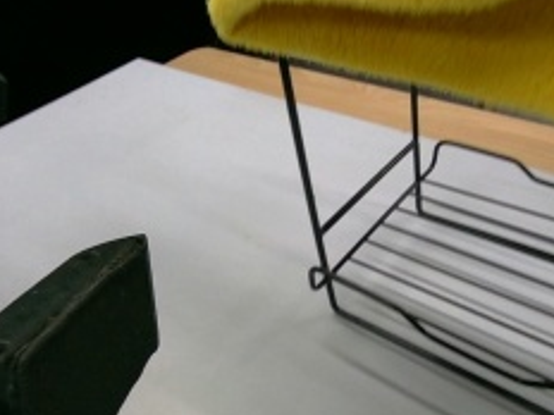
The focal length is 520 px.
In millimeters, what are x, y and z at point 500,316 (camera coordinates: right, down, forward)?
(131, 64, 289)

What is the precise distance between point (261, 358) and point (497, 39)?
9.15 inches

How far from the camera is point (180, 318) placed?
1.117 ft

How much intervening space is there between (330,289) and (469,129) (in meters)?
0.260

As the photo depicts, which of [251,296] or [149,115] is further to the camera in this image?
[149,115]

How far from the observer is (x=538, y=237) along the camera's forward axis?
330 mm

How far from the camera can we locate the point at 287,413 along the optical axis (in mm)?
272

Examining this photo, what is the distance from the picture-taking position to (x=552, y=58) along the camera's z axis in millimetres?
112

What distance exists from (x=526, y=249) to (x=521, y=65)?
0.237m

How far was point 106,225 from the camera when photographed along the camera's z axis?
0.436 metres

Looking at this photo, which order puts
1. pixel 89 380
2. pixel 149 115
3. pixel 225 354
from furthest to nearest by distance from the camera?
1. pixel 149 115
2. pixel 225 354
3. pixel 89 380

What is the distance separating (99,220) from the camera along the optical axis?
0.443 m

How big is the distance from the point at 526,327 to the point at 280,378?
14.2cm

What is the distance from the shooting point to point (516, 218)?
0.349m

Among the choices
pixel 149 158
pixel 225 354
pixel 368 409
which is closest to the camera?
pixel 368 409

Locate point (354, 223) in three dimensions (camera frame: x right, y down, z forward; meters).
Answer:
(0.058, 0.011, 0.377)

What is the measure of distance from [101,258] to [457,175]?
36.0 cm

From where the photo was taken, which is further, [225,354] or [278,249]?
[278,249]

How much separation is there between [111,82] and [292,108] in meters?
0.497

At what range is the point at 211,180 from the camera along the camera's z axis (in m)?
0.458

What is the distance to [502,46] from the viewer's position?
117 mm

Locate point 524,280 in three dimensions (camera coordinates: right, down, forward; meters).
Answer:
(0.154, 0.045, 0.305)

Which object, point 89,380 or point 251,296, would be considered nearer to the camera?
point 89,380
